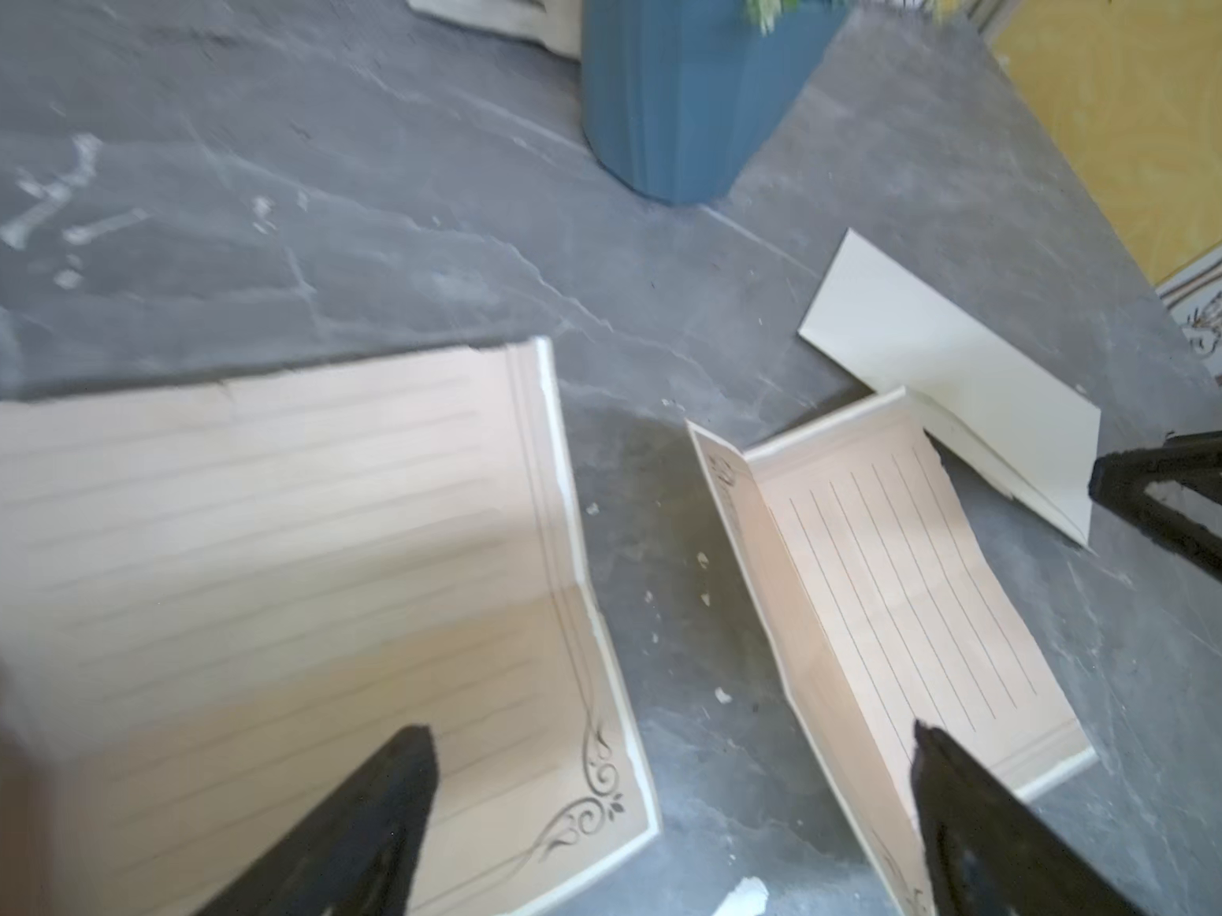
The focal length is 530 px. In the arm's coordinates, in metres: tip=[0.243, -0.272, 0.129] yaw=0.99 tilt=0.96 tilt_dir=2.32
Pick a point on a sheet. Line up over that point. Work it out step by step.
Sheet: pixel (902, 638)
Going straight down, the gripper lands at: (559, 744)
Error right in the image ≈ 0.165 m
Error up in the image ≈ 0.042 m
Image right, in the arm's axes = (cos(yaw), sin(yaw)) = (cos(0.99), sin(0.99)) = (0.549, 0.836)
Image up, in the arm's axes = (-sin(yaw), cos(yaw)) = (-0.836, 0.549)
Move = error right * image right + error up * image up = 0.165 * (0.549, 0.836) + 0.042 * (-0.836, 0.549) = (0.055, 0.161) m
Target = tip + move = (0.243, -0.272) + (0.055, 0.161) = (0.298, -0.111) m
Distance to move = sqrt(0.055^2 + 0.161^2) = 0.170 m
Lined up already (within 0.02 m)? 0.170 >= 0.02, so no
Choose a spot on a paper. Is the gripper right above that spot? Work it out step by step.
Paper: pixel (991, 405)
Going straight down, the gripper lands at: (559, 744)
Error right in the image ≈ 0.271 m
Error up in the image ≈ 0.187 m
Image right, in the arm's axes = (cos(yaw), sin(yaw)) = (cos(0.99), sin(0.99)) = (0.549, 0.836)
Image up, in the arm's axes = (-sin(yaw), cos(yaw)) = (-0.836, 0.549)
Move = error right * image right + error up * image up = 0.271 * (0.549, 0.836) + 0.187 * (-0.836, 0.549) = (-0.008, 0.329) m
Target = tip + move = (0.243, -0.272) + (-0.008, 0.329) = (0.235, 0.057) m
Distance to move = sqrt((-0.008)^2 + 0.329^2) = 0.329 m
Lined up (within 0.02 m)? 0.329 >= 0.02, so no
